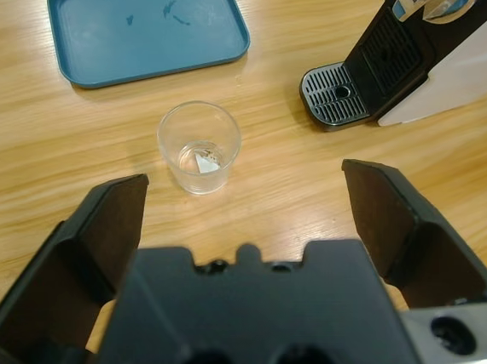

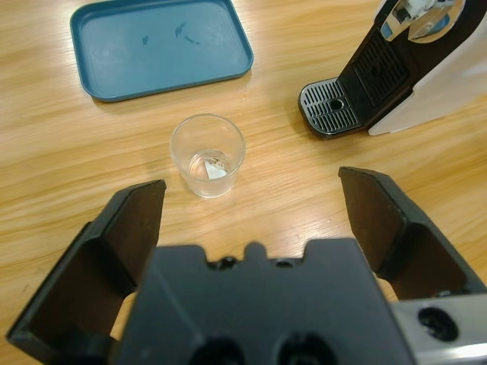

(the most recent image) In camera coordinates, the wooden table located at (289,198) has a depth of 0.306 m.
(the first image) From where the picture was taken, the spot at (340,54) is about 0.381 m away.
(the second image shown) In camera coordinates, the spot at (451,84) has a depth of 0.247 m.
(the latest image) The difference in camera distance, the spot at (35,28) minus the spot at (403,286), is 0.231 m.
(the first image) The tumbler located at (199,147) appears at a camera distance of 0.305 m.
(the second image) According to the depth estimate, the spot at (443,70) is 0.210 m from the camera.
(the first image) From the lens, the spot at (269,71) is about 0.355 m away.
